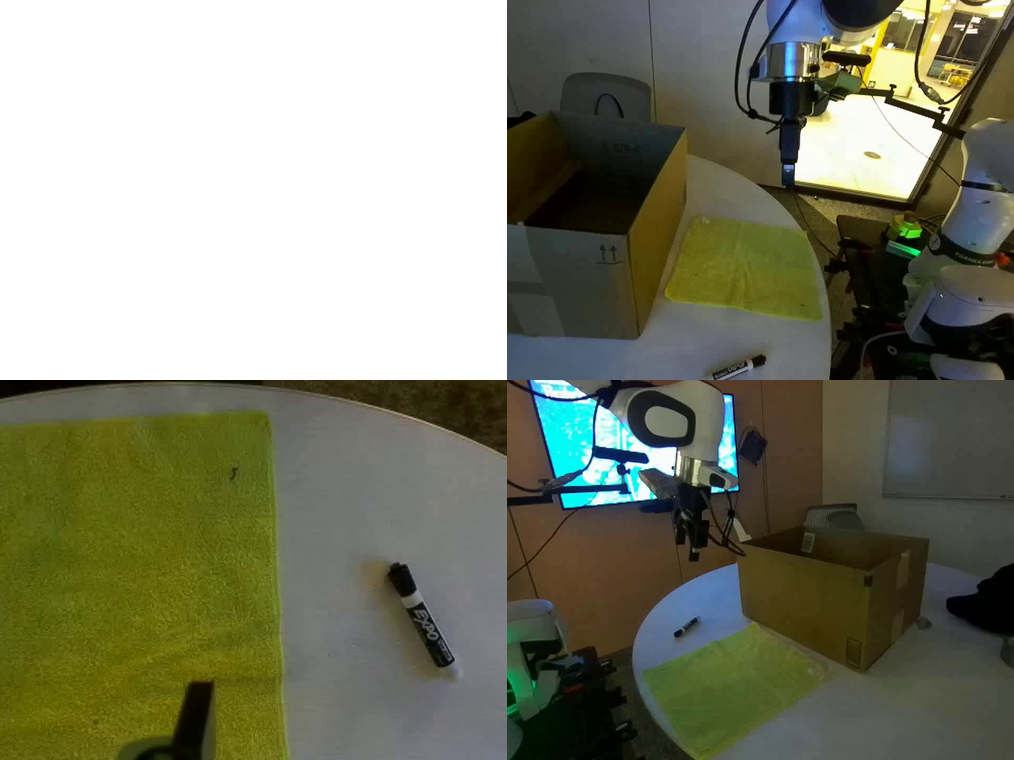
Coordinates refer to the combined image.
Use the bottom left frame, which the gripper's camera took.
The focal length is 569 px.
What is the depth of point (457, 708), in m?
0.529
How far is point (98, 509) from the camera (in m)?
0.423
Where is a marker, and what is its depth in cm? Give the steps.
Pixel: (424, 619)
Edge pixels: (393, 564), (446, 668)
Apparent size = sqrt((446 - 393)^2 + (668 - 564)^2) = 117 px
Real size: about 10.8 cm
Depth = focal length * real size / apparent size = 569 * 10.8 / 117 = 52.5 cm
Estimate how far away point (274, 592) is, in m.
0.468
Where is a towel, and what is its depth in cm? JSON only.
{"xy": [58, 572], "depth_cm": 42.4}
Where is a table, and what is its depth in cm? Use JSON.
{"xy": [369, 481], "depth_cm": 47.0}
